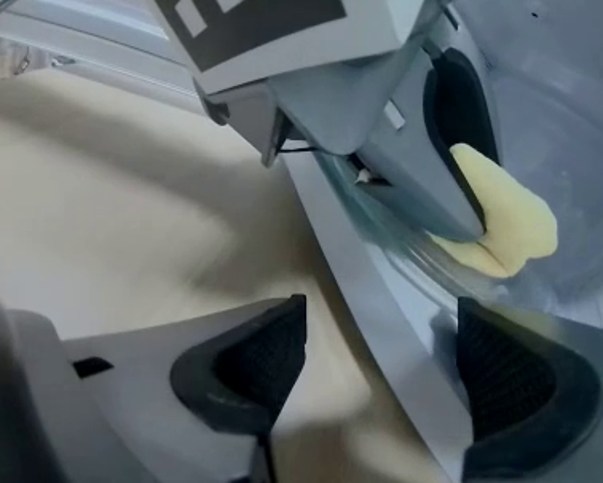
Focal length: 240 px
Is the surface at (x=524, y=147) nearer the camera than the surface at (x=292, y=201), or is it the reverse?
the surface at (x=292, y=201)
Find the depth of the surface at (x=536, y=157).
20 cm
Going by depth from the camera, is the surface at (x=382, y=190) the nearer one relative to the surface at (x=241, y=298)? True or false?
true
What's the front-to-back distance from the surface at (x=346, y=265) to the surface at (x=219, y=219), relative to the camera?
5 cm
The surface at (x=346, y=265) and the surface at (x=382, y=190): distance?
4 cm
